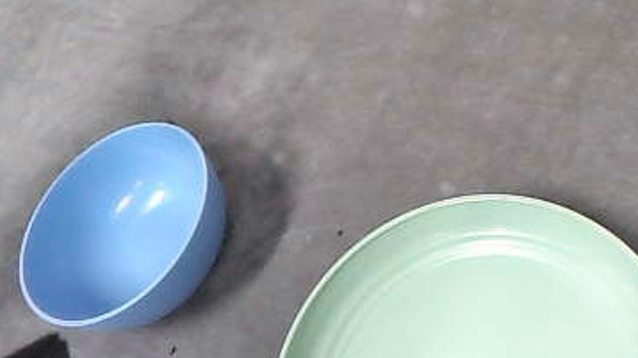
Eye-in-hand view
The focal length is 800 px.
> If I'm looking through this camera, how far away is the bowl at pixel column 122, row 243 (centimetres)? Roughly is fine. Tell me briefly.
Along the camera's viewing axis, the bowl at pixel column 122, row 243 is 53 cm out.
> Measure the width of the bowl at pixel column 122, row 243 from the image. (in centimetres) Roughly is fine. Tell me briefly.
The estimated width of the bowl at pixel column 122, row 243 is 13 cm.
